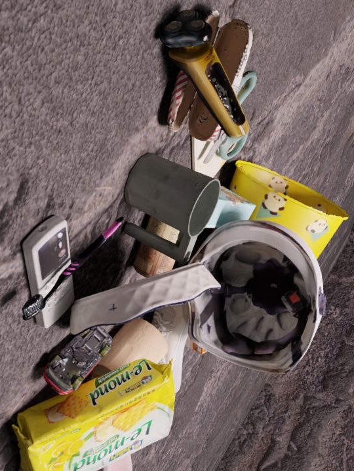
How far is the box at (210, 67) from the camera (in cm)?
78.7
